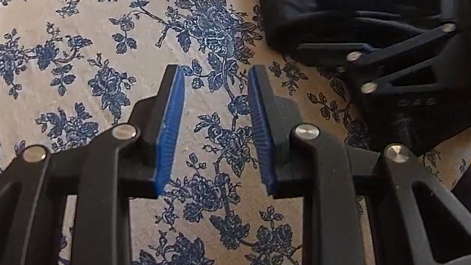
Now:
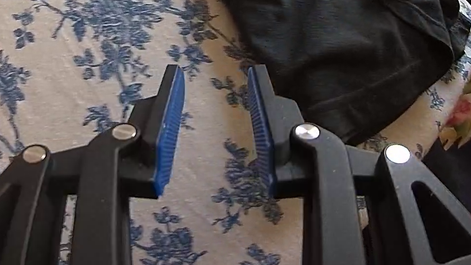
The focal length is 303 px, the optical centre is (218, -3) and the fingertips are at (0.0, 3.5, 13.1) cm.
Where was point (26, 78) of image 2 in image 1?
[131, 84]
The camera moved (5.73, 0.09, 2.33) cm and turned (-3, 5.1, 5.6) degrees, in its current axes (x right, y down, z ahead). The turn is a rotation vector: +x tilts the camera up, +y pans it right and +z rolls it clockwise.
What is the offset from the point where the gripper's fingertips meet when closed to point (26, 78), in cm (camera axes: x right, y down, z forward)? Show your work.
Same point in image 1: (131, 84)
Lens distortion: too large to triangulate
Depth ≈ 16.8 cm
Right of the camera ≈ -12.8 cm
Down from the camera ≈ 5.4 cm
From the fingertips = (right, down, depth) - fingertips = (-12.8, 5.4, 16.8) - (0.0, 3.5, 13.1) = (-12.8, 1.9, 3.7) cm
Would closing now pinch that exact spot? no
